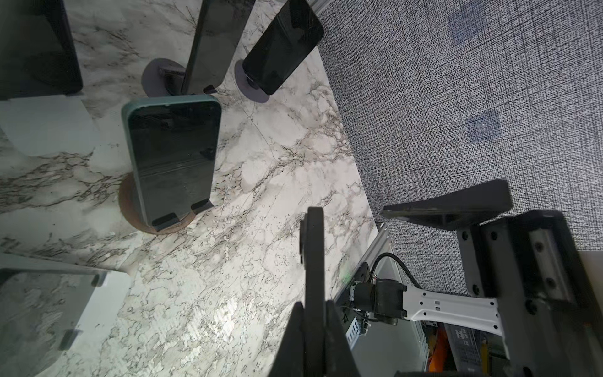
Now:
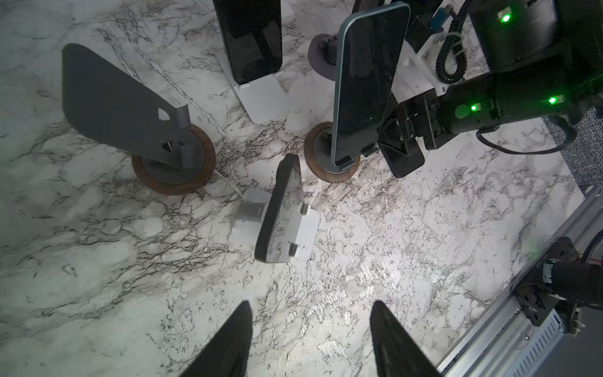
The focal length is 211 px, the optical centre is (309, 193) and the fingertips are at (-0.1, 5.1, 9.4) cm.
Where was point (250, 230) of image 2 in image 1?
out of view
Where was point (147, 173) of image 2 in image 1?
out of view
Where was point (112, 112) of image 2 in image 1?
out of view
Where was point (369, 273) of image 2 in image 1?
[196, 333]
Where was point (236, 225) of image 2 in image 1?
out of view
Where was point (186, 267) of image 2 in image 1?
out of view
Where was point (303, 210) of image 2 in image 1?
[98, 280]
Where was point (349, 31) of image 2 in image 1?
[136, 114]
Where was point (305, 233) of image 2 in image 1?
[100, 308]
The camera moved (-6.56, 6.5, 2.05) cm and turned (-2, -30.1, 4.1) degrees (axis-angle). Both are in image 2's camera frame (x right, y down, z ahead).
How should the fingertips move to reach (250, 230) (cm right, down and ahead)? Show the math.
Match in image 1: out of view, so can't triangulate
Depth ≈ 26.5 cm
Right of the camera ≈ -7.5 cm
Down from the camera ≈ 4.3 cm
Offset = (right, down, depth) - fingertips = (-7.5, 4.3, 26.5) - (-0.1, 5.1, 9.4) = (-7.4, -0.8, 17.1) cm
Between the fingers? no
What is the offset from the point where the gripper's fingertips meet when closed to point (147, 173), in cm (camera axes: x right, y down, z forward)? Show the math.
Match in image 1: out of view, so can't triangulate
Depth ≈ 25.7 cm
Right of the camera ≈ -20.0 cm
Down from the camera ≈ -2.3 cm
Offset = (right, down, depth) - fingertips = (-20.0, -2.3, 25.7) - (-0.1, 5.1, 9.4) = (-19.9, -7.4, 16.3) cm
Between the fingers? no
